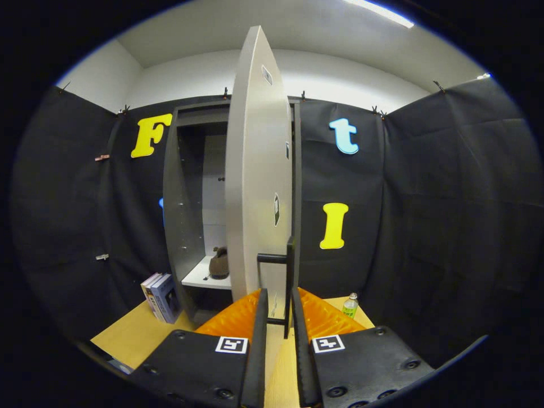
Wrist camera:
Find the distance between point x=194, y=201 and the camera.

661mm

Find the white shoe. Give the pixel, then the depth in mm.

no white shoe in this image

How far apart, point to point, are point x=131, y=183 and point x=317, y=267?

1223mm

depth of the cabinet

584mm

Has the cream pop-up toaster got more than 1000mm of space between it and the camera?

not in the image

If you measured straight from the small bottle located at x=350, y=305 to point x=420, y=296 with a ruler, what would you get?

477mm

